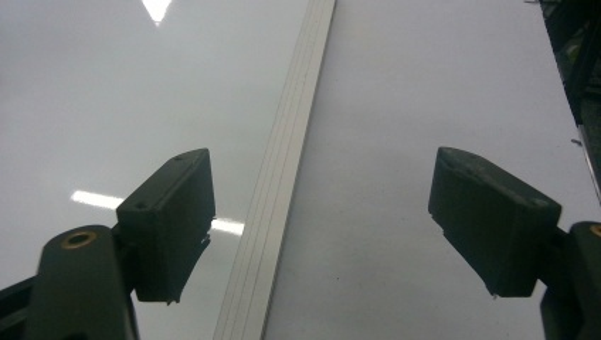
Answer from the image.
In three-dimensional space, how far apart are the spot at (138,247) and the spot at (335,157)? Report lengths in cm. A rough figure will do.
11 centimeters
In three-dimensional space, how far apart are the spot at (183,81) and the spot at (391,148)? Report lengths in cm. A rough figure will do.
12 centimeters
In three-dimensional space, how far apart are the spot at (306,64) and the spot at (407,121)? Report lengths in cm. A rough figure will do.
6 centimeters
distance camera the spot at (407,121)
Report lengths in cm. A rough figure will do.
17 centimeters
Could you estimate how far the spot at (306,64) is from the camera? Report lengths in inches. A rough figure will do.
7 inches
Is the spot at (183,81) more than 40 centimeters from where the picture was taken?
no
